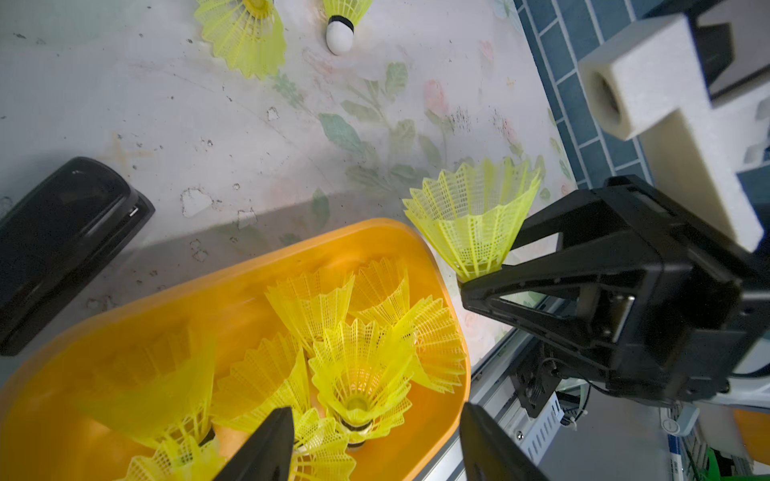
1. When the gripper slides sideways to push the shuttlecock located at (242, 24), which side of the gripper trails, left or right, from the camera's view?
right
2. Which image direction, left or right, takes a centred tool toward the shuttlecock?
left
